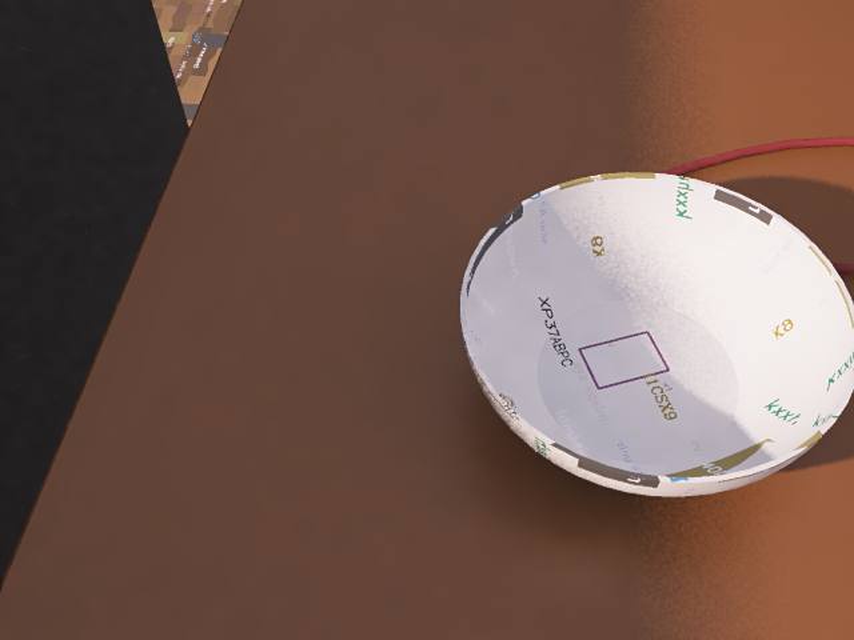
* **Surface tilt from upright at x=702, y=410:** 90°
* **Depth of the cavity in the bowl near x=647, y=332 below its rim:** 4 centimeters
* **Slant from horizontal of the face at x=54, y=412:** 90°
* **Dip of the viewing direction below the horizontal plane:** 52°
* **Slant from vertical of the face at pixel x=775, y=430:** 42°
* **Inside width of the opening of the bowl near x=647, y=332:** 11 centimeters
